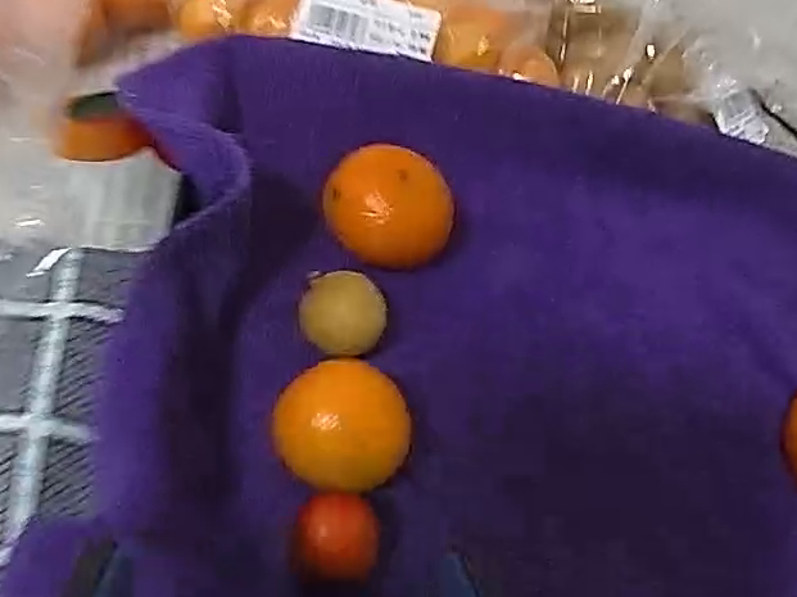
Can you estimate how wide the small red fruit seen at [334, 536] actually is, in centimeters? approx. 2.1cm
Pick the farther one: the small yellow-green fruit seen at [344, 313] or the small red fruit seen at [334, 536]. the small yellow-green fruit
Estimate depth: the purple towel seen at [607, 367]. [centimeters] approx. 24.6cm
